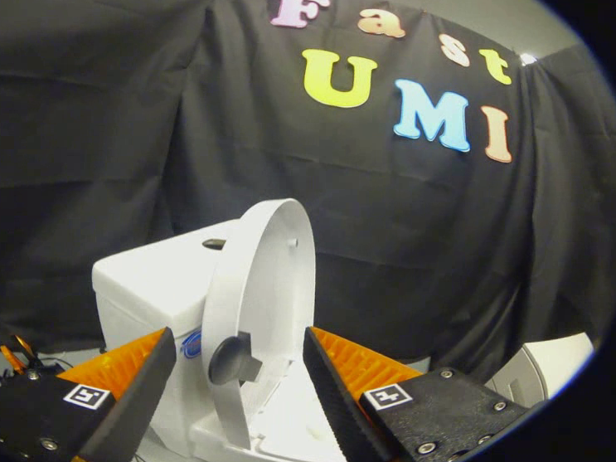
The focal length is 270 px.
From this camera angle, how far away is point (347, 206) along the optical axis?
1.05 metres

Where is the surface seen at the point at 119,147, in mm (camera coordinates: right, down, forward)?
(-637, -337, 732)

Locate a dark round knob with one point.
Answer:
(230, 360)

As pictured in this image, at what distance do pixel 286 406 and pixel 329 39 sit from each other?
146.0 centimetres

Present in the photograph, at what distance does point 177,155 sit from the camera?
976 millimetres

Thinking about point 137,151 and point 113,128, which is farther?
point 137,151

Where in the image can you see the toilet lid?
(264,300)

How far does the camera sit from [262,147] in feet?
3.30

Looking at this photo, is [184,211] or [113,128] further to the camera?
[184,211]

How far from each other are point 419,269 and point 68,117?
143.9 centimetres

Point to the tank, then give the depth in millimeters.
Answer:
(152,279), 238 millimeters

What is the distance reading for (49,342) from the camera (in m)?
0.60

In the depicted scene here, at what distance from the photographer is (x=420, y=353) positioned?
1.19m

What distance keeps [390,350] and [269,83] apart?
4.846 feet

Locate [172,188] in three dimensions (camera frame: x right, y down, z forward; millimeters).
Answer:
(-551, -201, 1007)

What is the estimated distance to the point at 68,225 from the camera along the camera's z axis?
62.1 centimetres

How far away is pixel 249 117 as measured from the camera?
3.220 ft

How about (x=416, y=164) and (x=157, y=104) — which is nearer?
(x=157, y=104)

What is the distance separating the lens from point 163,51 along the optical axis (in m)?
0.73

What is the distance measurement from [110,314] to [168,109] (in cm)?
98.7
